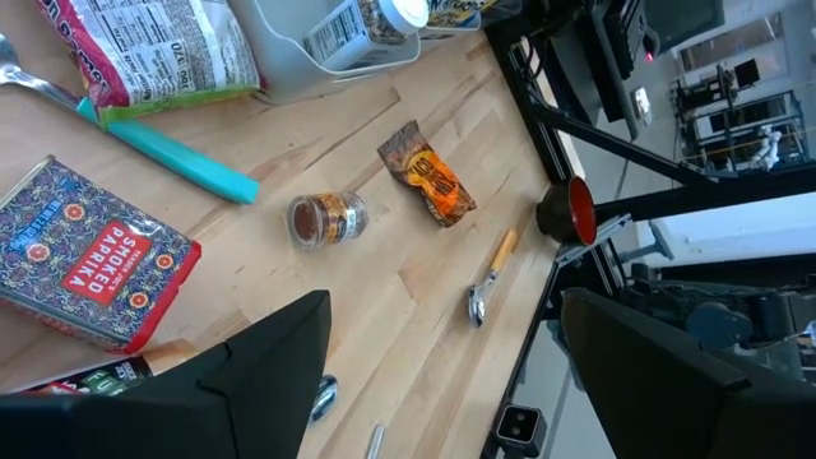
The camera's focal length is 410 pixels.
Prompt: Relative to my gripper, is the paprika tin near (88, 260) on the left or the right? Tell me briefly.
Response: left

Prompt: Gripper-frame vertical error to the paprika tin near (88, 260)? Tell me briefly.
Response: Move 2 cm down.

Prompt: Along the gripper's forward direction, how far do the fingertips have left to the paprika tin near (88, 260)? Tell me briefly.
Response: 8 cm in the pointing direction.

